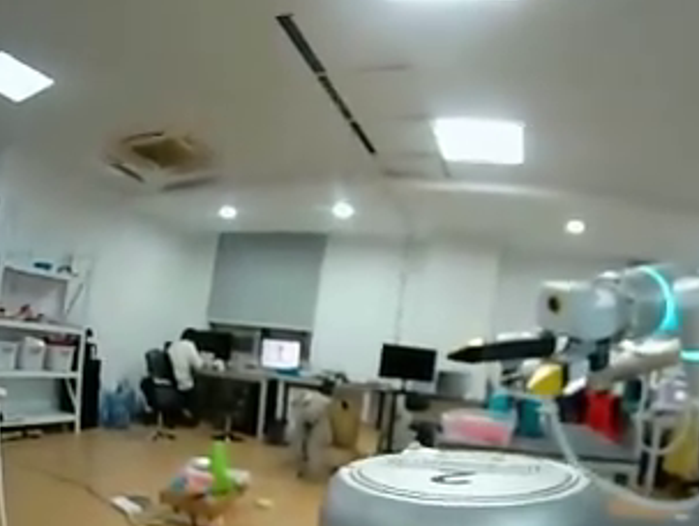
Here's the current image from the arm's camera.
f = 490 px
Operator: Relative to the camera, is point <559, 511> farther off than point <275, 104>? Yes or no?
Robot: No.
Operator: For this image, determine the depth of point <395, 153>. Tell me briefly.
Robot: Somewhere near 3.81 m.
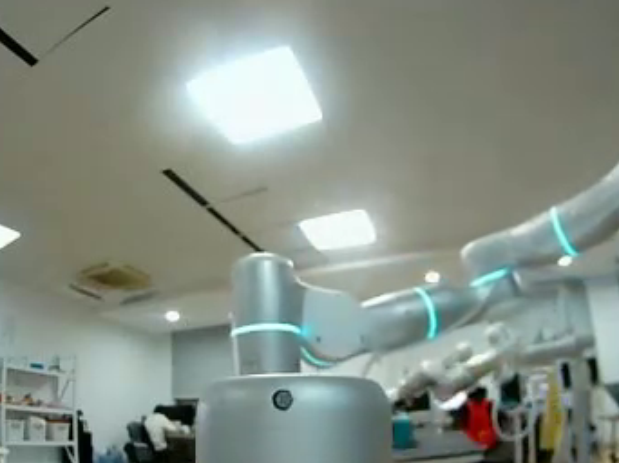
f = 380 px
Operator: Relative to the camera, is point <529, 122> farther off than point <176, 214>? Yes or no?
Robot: No.
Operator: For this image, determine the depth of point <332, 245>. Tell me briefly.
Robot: Somewhere near 3.89 m.
